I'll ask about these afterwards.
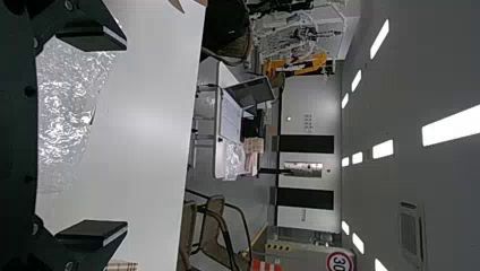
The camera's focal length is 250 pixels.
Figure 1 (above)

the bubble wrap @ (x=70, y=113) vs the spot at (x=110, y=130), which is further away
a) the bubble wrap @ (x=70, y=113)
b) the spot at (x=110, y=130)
b
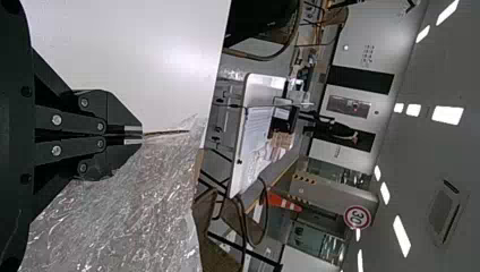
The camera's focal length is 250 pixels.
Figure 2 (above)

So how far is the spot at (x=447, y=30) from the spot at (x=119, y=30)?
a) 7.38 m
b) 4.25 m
a
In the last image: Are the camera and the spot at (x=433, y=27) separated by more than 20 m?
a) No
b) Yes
a
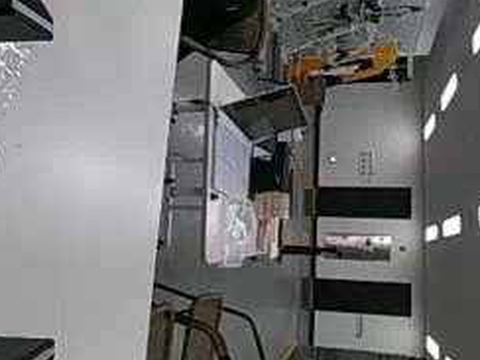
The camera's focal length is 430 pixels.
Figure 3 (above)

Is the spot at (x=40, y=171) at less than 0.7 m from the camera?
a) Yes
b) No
a
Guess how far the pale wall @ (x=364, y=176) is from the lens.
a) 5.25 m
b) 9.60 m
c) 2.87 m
b
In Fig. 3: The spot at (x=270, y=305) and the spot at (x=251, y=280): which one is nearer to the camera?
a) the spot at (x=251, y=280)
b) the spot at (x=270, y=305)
a
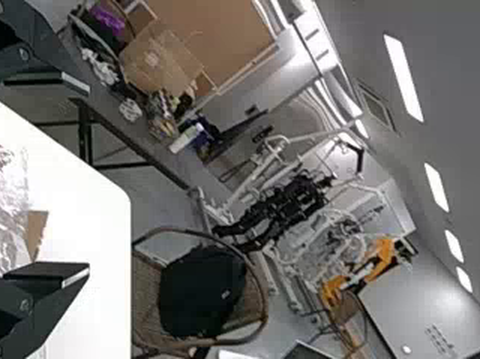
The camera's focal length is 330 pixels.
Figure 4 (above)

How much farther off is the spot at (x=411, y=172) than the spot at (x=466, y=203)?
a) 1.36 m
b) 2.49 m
a
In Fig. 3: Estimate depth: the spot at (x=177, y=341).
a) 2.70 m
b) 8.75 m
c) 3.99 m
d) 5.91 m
a
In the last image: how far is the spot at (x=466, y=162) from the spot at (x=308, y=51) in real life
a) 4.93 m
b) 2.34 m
b
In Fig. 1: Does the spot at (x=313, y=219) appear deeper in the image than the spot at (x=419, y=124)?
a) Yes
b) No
a
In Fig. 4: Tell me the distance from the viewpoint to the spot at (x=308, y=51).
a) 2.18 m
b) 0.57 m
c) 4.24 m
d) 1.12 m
c
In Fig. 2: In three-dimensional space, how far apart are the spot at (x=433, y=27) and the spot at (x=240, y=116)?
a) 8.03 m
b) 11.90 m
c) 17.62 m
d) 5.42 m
a
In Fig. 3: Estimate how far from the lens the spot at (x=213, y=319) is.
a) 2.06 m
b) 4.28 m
a
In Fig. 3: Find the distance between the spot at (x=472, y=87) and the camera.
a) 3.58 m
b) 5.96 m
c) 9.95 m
b
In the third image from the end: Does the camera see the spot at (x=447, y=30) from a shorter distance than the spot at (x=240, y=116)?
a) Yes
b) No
b
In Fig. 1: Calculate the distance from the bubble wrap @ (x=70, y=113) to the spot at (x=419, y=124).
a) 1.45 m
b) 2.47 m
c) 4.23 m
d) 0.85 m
c
